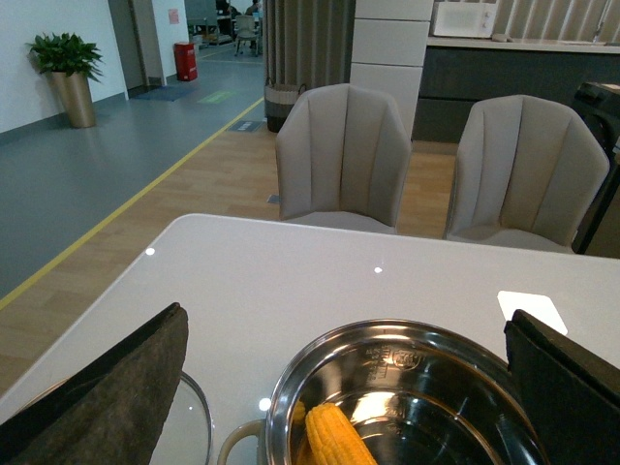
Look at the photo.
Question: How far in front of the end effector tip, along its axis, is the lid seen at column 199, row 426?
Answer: 19.9 cm

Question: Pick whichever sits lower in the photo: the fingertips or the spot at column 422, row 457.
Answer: the spot at column 422, row 457

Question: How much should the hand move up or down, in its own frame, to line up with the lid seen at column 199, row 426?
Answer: 34.4 cm down

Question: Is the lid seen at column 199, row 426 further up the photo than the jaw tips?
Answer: no

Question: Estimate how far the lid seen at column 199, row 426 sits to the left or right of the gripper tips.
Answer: 13.6 cm left

